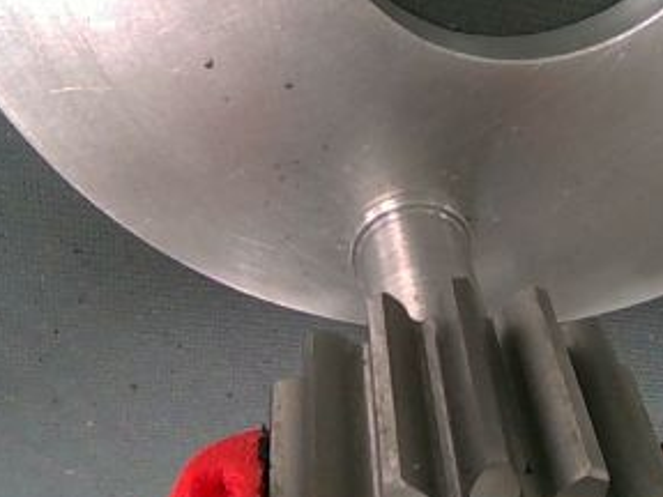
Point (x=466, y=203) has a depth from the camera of 12.1 centimeters.
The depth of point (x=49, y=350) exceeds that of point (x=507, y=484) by 6.7 centimeters.
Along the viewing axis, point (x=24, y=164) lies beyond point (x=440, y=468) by 4.4 centimeters.
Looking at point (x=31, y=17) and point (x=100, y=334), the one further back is point (x=100, y=334).
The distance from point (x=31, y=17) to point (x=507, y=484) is 7.3 centimeters.
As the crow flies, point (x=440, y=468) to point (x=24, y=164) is 7.3 centimeters.
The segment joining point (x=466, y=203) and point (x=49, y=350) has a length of 6.9 centimeters.
